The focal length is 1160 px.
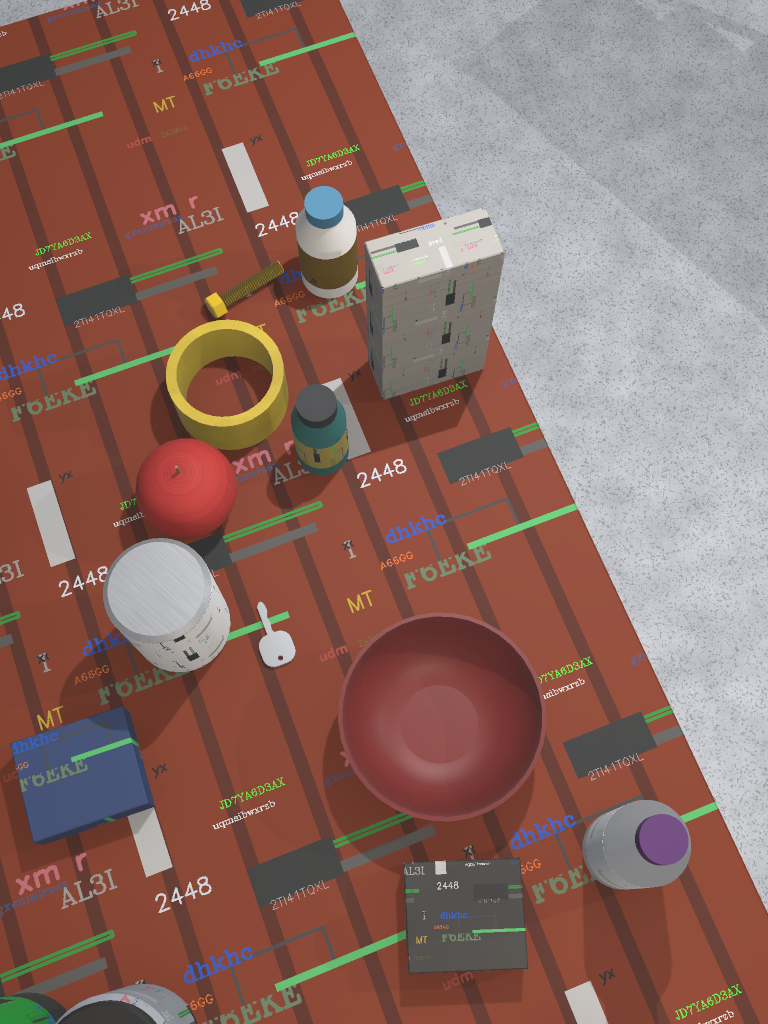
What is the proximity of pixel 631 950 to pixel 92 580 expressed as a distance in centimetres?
48.3

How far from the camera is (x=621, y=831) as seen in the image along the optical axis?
73.3 centimetres

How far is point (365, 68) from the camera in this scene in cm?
105.8

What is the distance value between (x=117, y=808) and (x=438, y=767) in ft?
0.760

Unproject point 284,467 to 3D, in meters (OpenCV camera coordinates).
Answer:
(-0.080, -0.036, 0.931)

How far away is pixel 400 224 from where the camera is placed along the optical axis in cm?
100.4

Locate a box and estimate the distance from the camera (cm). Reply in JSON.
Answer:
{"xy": [81, 775], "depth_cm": 82.4}

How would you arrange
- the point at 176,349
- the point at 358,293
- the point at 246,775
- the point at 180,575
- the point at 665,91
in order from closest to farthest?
the point at 180,575 < the point at 246,775 < the point at 176,349 < the point at 358,293 < the point at 665,91

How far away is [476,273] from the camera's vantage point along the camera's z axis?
2.632ft

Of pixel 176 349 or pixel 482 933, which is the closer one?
pixel 482 933

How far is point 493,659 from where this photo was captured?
857 millimetres

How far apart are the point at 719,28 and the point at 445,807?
1521mm

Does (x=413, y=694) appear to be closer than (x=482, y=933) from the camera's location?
No

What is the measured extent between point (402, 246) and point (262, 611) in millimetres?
296

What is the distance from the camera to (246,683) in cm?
87.4

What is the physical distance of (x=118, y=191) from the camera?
1015 mm

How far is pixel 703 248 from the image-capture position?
173.1 cm

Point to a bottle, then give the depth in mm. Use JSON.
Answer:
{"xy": [327, 244], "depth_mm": 907}

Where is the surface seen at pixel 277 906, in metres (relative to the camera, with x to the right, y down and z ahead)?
(-0.076, 0.281, 0.823)
